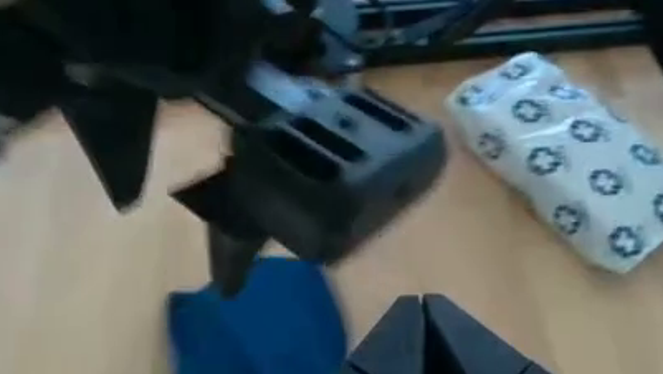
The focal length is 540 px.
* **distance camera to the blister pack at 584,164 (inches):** 16
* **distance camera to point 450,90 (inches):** 20
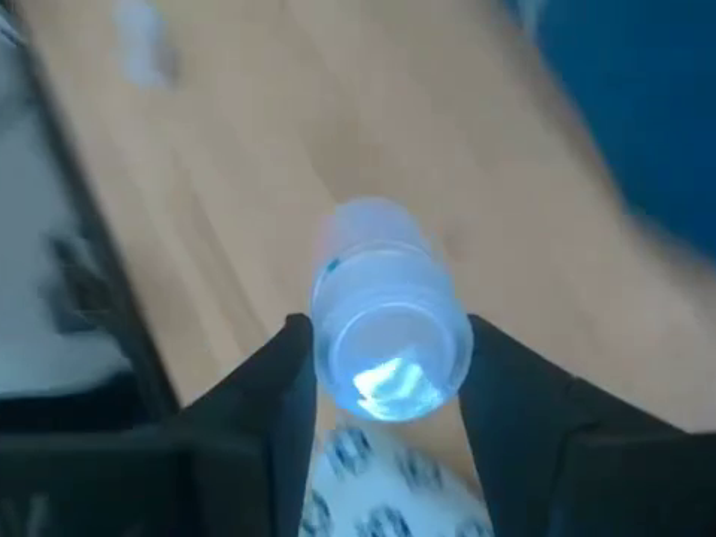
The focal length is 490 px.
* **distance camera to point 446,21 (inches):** 13
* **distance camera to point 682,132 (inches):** 9
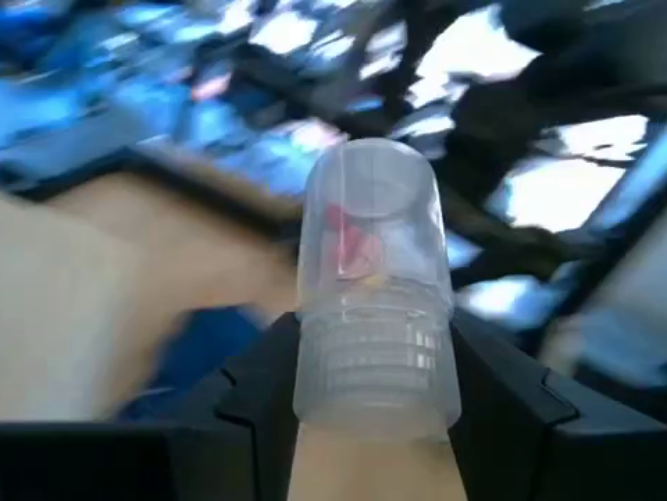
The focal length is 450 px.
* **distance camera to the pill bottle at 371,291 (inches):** 3
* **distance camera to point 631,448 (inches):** 2
